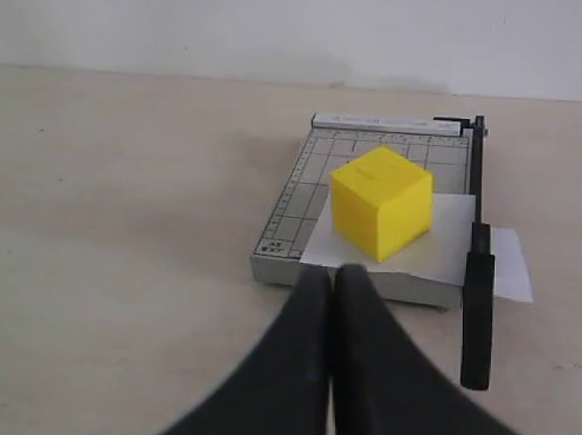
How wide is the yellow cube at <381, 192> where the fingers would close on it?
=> about 9.3 centimeters
